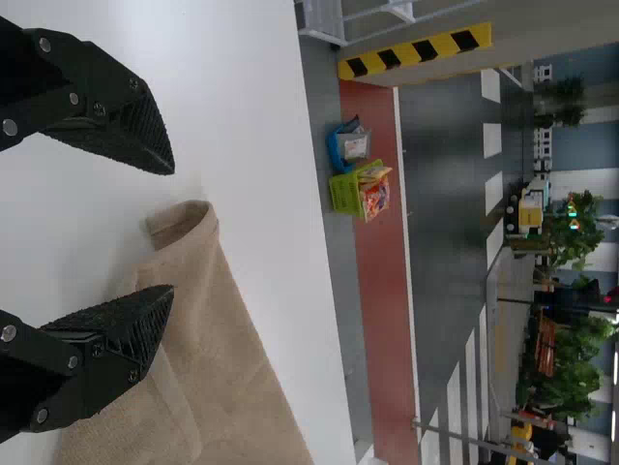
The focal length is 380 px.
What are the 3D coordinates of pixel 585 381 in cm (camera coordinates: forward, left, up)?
(916.7, -675.1, -371.8)

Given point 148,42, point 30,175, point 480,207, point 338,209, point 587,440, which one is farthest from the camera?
point 587,440

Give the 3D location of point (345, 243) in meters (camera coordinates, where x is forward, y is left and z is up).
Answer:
(2.242, -0.217, -0.088)

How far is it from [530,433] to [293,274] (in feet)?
31.06

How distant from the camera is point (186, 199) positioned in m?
0.34

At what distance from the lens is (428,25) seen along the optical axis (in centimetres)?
182.2

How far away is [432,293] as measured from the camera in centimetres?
373.3

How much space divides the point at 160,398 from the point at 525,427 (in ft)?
31.07

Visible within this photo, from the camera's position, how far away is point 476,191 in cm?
543.9

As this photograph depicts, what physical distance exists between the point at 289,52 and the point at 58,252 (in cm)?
34.1

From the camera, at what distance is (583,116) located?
11.46 metres

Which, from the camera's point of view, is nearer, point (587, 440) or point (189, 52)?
point (189, 52)

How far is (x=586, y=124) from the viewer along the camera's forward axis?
37.670ft

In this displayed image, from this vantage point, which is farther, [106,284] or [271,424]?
[271,424]

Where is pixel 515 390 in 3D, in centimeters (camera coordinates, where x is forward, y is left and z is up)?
(902.1, -496.8, -388.8)

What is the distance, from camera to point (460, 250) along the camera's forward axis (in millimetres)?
4684

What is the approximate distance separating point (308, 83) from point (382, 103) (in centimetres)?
95.1

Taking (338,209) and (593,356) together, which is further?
(593,356)

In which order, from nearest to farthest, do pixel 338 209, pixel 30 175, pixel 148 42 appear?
pixel 30 175
pixel 148 42
pixel 338 209

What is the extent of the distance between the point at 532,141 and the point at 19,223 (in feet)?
46.64

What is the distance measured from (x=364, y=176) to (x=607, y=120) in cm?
1296.2

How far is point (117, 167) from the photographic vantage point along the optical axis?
29.0 centimetres

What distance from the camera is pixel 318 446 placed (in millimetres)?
525
